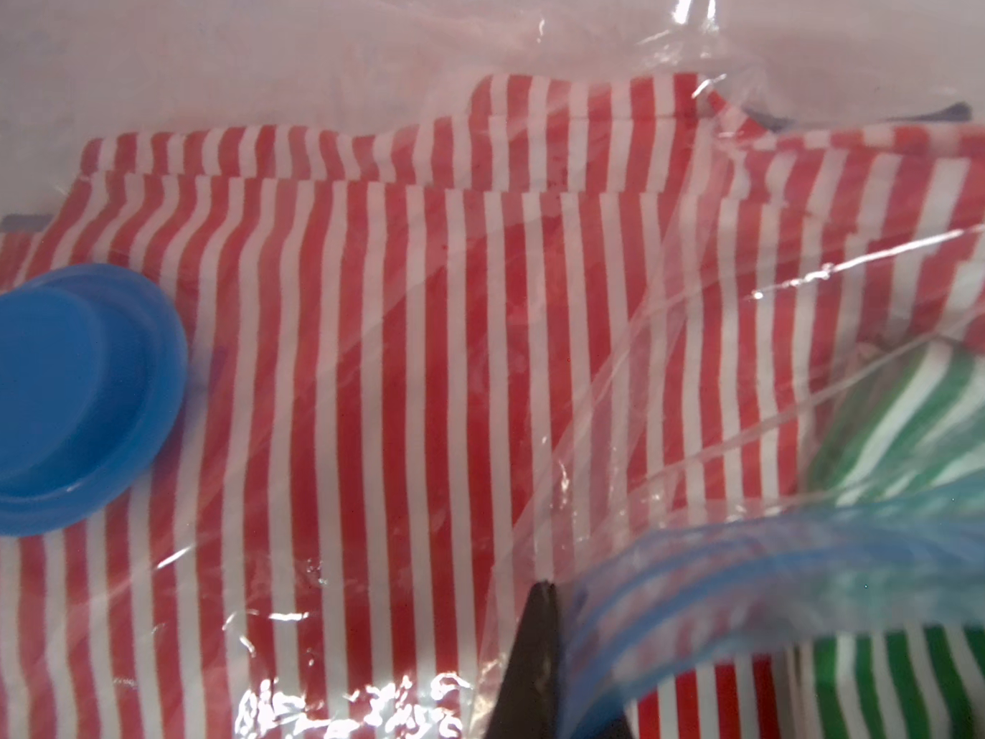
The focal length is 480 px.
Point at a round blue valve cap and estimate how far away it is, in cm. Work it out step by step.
Position in the image: (44, 402)
Opposite edges: (4, 293), (105, 505)
Apparent size = sqrt((105 - 4)**2 + (505 - 293)**2) = 235 px
Real size ~ 5.2 cm
Depth = focal length * real size / apparent size = 480 * 5.2 / 235 = 10.6 cm
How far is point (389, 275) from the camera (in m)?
0.125
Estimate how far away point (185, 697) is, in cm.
11.6
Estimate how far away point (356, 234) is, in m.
0.127
